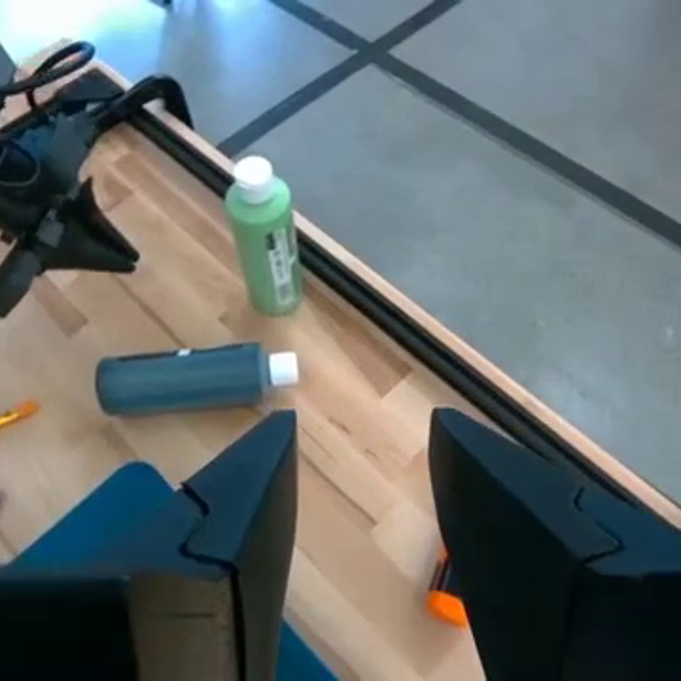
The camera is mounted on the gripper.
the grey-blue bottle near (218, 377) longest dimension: 0.162 m
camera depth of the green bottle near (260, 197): 0.463 m
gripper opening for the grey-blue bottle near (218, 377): 0.048 m
